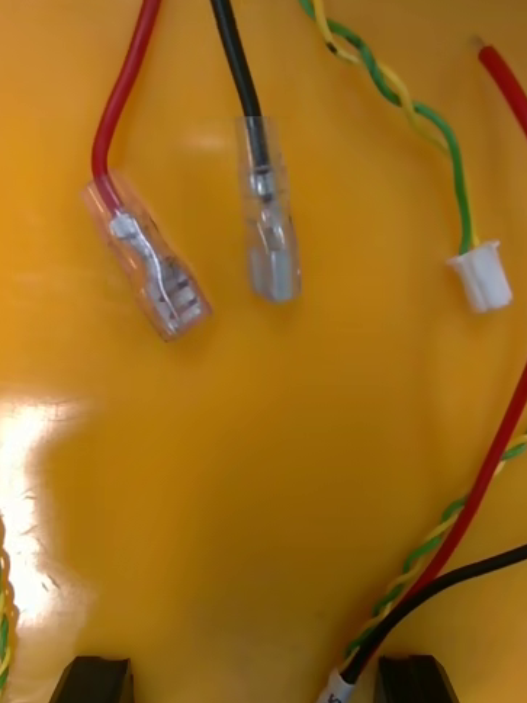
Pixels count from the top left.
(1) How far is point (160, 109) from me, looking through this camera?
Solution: 7.4 centimeters or so.
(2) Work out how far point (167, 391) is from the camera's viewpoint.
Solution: Roughly 8.2 centimeters from the viewpoint.
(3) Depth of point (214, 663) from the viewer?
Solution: Point (214, 663) sits about 9.4 centimeters away.
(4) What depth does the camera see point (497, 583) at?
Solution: It's roughly 9.2 centimeters from the lens.
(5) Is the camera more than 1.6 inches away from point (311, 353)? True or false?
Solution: True
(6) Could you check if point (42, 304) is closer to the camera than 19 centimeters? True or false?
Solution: True
